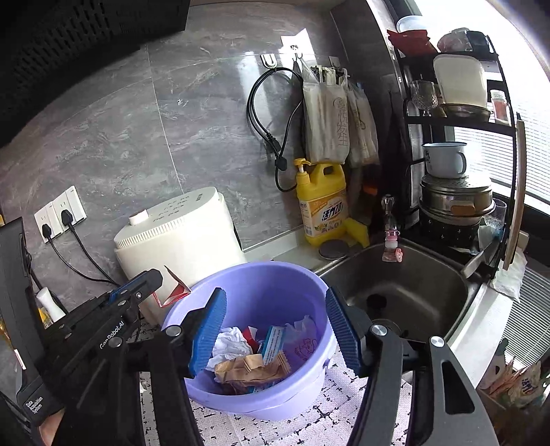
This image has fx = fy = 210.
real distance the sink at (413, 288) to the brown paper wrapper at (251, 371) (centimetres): 51.4
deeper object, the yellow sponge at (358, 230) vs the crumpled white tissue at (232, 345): yellow sponge
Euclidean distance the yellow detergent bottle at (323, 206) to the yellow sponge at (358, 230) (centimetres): 11.7
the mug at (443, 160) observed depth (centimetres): 37.7
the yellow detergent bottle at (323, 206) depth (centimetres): 53.3
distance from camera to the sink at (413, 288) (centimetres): 49.0
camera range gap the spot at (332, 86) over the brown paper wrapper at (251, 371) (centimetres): 24.4
